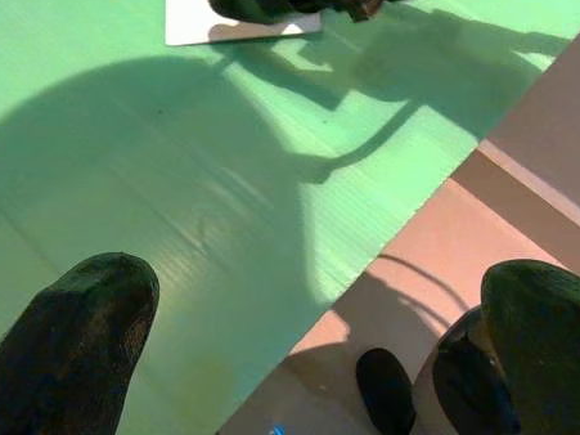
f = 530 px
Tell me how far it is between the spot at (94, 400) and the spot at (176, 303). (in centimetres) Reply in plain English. They're about 15.0 cm apart.
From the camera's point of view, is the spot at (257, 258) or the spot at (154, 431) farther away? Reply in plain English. The spot at (257, 258) lies farther out.
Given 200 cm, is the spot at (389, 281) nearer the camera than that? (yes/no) Yes.
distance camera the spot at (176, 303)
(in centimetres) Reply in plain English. Roughly 22.1 cm from the viewpoint.
